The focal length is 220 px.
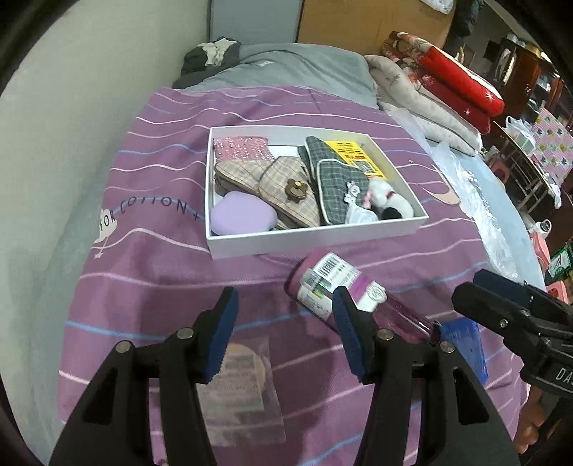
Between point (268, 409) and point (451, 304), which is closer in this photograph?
point (268, 409)

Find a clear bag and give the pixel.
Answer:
(244, 387)

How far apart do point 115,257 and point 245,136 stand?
24.1cm

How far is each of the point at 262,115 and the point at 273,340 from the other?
34.1 cm

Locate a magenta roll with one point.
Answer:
(333, 287)

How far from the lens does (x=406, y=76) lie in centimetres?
54.1

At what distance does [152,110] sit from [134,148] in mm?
110

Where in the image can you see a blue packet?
[466,341]

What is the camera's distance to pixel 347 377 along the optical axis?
0.152 metres

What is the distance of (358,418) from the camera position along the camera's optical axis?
0.123 m

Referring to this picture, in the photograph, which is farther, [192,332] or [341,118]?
[341,118]

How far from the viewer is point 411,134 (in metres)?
0.454

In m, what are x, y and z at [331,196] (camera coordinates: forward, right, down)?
(0.224, 0.050, -0.042)

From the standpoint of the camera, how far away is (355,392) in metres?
0.142

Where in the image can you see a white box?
(315, 244)

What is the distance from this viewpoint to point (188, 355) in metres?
0.065

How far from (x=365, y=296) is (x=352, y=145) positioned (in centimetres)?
27.1

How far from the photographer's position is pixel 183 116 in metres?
0.307

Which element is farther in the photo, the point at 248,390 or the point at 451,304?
the point at 451,304

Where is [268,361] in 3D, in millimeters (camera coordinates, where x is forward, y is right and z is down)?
(156, -12, 100)

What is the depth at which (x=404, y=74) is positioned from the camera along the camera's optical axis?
21.57 inches
